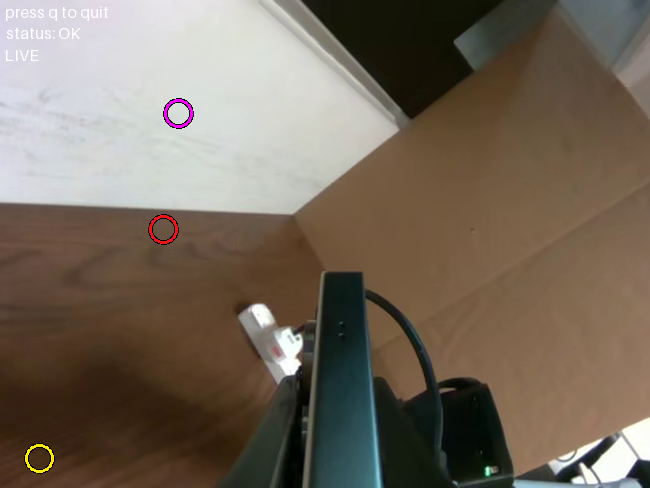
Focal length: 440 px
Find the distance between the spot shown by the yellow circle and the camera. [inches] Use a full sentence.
The spot shown by the yellow circle is at a depth of 15.4 inches.
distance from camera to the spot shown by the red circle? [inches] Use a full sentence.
The camera sees the spot shown by the red circle at a depth of 28.1 inches.
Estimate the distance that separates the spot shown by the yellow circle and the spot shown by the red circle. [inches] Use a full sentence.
In the real scene, the spot shown by the yellow circle and the spot shown by the red circle are separated by 15.2 inches, point to point.
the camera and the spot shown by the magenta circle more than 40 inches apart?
nope
